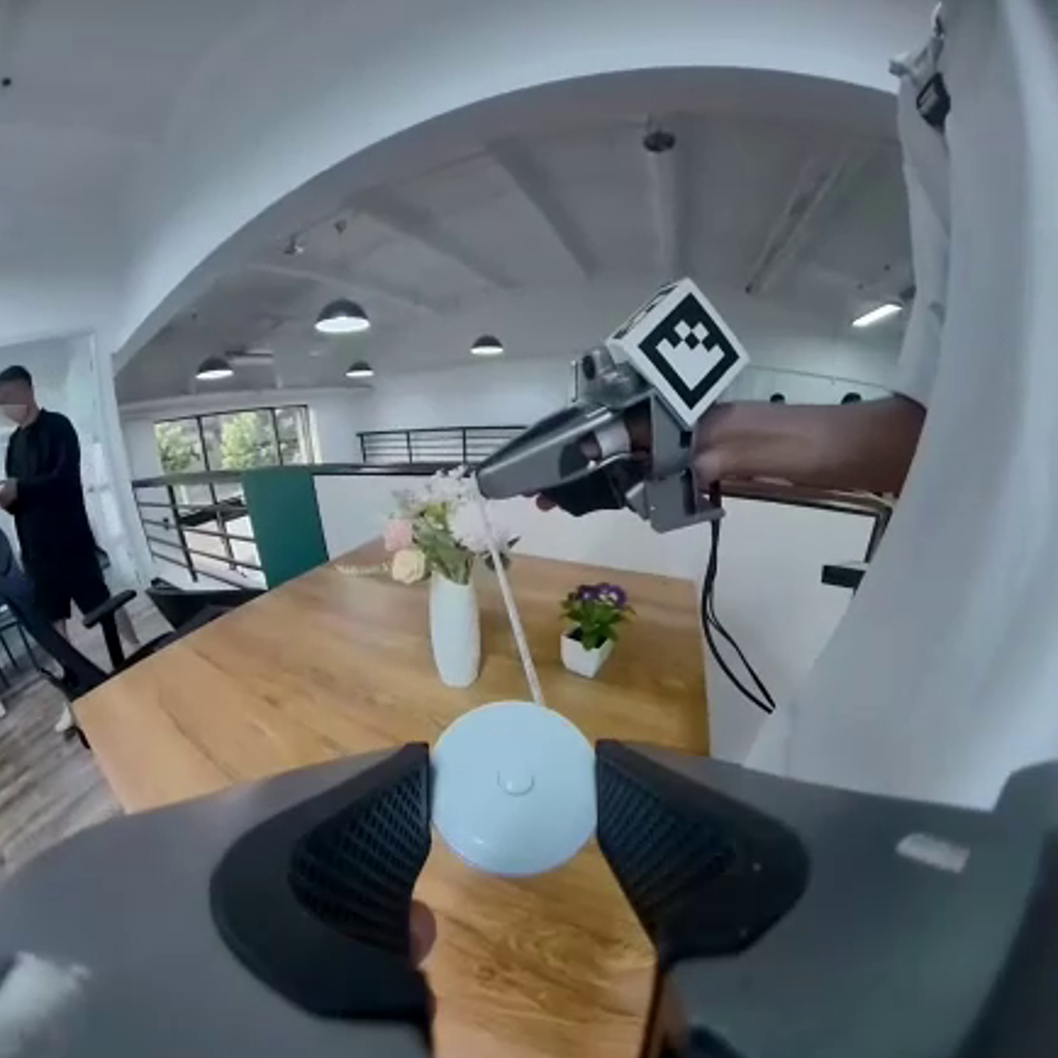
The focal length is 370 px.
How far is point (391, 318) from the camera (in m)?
5.94
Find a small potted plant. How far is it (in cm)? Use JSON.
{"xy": [596, 608], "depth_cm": 53.5}
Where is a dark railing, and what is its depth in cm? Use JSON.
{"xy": [466, 444], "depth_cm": 694.8}
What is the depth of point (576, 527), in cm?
98.1
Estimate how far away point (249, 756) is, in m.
0.40
